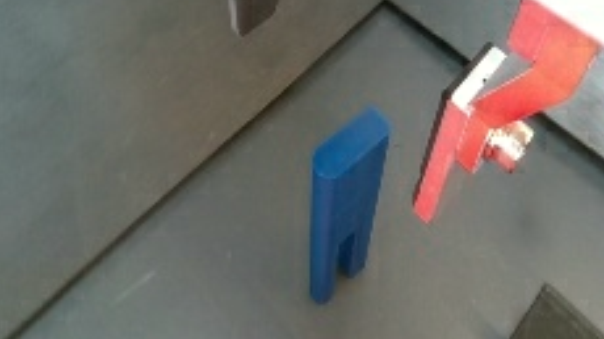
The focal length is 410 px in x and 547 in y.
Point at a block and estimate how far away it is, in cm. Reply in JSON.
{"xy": [347, 166], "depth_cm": 17.9}
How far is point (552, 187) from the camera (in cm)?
29.7
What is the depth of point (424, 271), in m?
0.267
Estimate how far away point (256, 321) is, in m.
0.252
